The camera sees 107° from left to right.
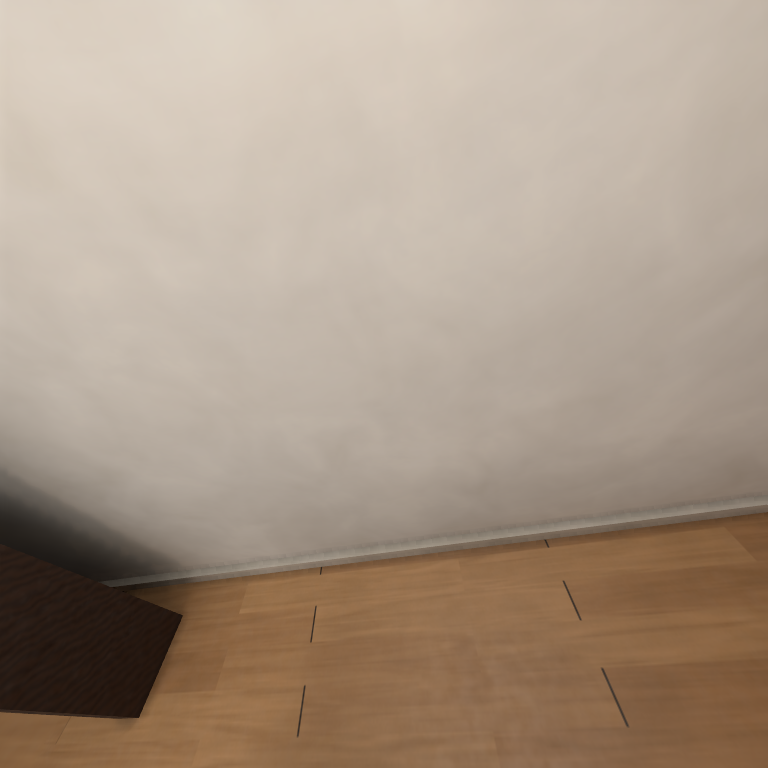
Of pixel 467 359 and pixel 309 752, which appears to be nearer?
pixel 467 359

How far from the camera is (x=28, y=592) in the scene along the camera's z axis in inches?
41.07

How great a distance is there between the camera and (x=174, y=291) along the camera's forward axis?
0.659 meters

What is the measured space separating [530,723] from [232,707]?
1223mm

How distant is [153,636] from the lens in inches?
55.59

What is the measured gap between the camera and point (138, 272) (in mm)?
632

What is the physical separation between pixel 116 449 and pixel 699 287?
1.796 m

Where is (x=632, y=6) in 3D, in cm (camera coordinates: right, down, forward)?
(36.4, -55.2, 41.3)

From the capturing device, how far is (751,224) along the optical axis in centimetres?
59.1

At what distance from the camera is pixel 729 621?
1.063 meters

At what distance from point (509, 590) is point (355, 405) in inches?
46.43

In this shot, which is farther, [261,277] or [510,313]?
[510,313]

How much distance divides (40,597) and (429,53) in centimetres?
200.9

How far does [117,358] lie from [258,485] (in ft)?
2.148

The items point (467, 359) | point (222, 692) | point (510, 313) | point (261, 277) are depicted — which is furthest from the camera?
point (222, 692)

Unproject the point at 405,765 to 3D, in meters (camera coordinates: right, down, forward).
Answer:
(0.076, 1.353, 1.000)

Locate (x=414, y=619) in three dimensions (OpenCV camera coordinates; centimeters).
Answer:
(14.1, 109.0, 130.5)

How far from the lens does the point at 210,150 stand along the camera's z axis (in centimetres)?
50.5

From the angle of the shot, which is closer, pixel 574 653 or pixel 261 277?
pixel 261 277

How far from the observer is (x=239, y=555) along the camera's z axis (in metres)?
1.573

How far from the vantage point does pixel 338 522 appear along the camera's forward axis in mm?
1357

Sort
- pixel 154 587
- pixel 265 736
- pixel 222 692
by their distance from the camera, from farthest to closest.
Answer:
pixel 154 587 > pixel 222 692 > pixel 265 736
